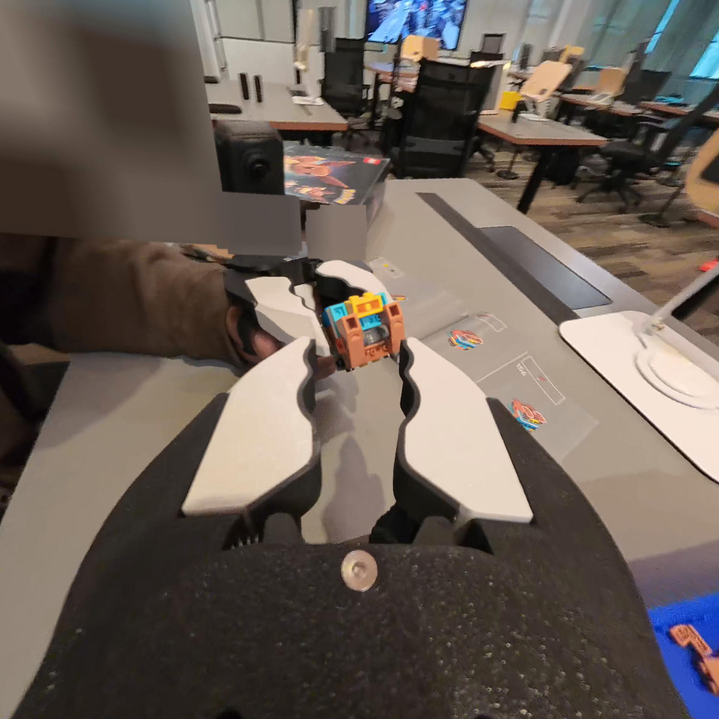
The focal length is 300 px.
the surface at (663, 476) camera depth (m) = 0.3
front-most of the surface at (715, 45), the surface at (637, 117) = surface at (637, 117)
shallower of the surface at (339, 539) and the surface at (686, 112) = surface at (339, 539)
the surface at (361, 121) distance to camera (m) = 4.4
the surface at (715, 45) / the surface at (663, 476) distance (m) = 7.7
